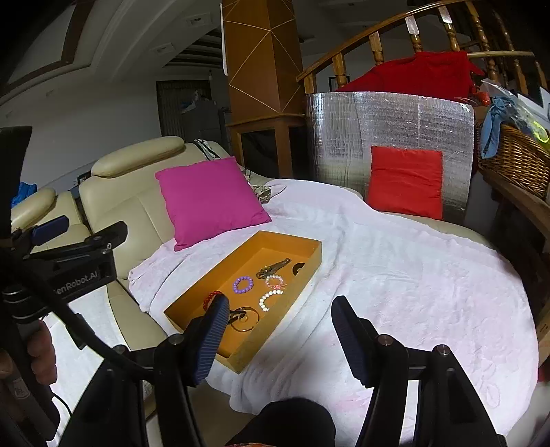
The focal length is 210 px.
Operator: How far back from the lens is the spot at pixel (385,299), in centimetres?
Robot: 40.8 cm.
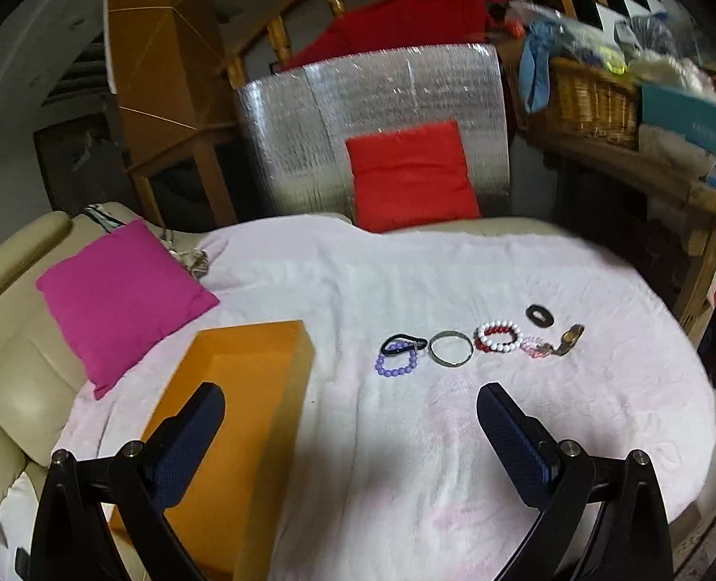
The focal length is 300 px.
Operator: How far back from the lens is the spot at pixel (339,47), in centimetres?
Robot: 80.6 cm.
